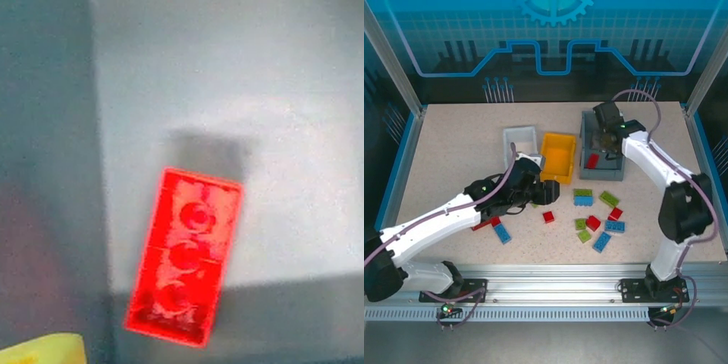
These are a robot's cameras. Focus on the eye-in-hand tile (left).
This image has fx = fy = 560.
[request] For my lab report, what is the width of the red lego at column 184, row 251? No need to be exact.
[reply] 3 cm
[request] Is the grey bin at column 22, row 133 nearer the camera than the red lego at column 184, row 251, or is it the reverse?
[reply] The grey bin
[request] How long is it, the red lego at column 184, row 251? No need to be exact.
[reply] 6 cm
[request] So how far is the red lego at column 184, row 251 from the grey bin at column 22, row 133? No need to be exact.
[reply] 8 cm
